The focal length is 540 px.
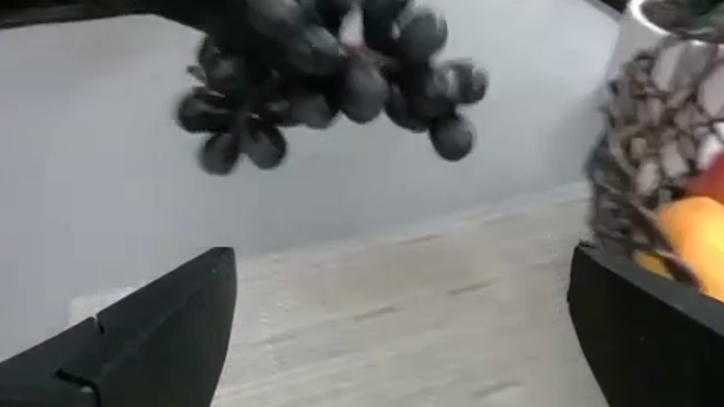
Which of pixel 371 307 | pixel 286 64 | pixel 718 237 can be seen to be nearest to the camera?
pixel 286 64

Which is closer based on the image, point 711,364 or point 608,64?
point 711,364

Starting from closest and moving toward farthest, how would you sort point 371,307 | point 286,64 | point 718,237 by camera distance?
point 286,64 → point 718,237 → point 371,307

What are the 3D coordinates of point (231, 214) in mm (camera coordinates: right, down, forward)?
(-81, 6, 336)

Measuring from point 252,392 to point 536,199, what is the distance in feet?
0.692

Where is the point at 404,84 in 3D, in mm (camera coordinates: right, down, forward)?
(16, -45, 203)

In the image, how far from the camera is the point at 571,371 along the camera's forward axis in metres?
0.268

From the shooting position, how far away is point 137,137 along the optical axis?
38.6 centimetres

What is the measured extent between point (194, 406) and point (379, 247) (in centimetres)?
23.6

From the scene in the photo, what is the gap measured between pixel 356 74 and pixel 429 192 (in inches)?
6.77

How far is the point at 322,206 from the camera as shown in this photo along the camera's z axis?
1.128 feet

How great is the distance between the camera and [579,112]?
42.4 cm

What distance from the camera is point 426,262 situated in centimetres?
31.3

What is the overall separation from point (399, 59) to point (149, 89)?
0.295 metres

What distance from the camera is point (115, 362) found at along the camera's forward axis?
6.4cm

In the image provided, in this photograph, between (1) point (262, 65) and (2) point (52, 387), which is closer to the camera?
(2) point (52, 387)

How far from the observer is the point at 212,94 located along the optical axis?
222 millimetres

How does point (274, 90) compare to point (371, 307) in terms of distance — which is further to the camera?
point (371, 307)

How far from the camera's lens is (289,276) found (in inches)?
11.99

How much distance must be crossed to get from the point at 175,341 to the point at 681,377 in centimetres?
7.1

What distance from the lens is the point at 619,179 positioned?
0.708 feet

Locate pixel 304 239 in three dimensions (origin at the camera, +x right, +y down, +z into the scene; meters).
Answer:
(-0.034, 0.021, 0.323)

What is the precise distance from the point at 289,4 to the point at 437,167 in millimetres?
199
